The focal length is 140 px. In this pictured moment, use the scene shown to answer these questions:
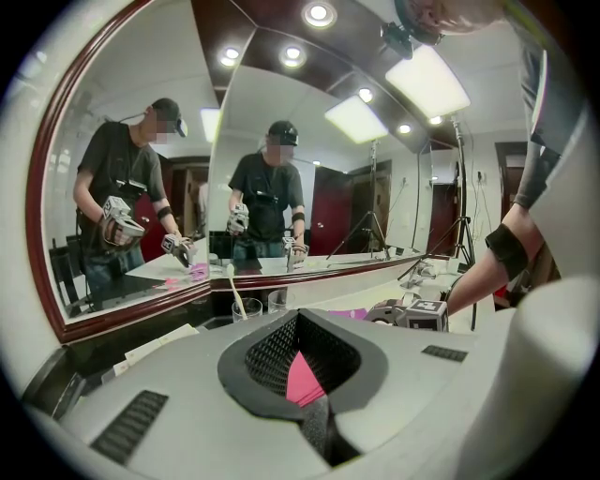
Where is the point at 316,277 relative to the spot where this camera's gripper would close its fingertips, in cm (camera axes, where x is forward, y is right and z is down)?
(38.0, 6.3, 9.0)

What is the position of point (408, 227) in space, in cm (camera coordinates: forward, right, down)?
(132.8, 124.1, -10.6)

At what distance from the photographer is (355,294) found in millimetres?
584

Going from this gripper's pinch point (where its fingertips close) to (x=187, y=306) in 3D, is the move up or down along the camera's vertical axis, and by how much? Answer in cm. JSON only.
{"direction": "down", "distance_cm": 12.1}

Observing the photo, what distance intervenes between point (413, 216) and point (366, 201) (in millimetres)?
881

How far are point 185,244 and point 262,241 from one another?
0.751m

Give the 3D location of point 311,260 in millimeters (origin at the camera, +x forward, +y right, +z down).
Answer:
(1099, 121, 184)

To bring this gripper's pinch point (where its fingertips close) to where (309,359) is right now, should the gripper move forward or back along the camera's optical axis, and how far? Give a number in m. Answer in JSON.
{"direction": "back", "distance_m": 0.024}

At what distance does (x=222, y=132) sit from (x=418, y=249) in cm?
269.4

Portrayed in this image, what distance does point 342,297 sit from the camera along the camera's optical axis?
55.8 centimetres

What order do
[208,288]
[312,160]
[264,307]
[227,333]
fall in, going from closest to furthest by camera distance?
[227,333] → [208,288] → [264,307] → [312,160]

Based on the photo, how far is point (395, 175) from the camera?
1460 millimetres

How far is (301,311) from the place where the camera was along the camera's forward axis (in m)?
0.098

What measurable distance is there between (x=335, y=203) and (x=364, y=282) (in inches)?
66.32

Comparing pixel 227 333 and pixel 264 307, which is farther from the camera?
pixel 264 307

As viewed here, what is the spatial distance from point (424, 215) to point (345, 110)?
1.346m

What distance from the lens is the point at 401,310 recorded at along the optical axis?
0.218 meters

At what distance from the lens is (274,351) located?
70 mm

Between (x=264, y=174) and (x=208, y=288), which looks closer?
(x=208, y=288)

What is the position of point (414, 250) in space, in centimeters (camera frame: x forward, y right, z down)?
(114.6, 116.2, 13.7)

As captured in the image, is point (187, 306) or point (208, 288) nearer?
point (187, 306)

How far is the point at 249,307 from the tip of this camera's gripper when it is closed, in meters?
0.308

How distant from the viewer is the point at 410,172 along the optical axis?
1.277 meters

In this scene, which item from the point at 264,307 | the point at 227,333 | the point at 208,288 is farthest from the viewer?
the point at 264,307

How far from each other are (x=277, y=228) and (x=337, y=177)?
1543 mm

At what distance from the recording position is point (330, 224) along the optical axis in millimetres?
2115

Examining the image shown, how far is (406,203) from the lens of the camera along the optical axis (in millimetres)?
1348
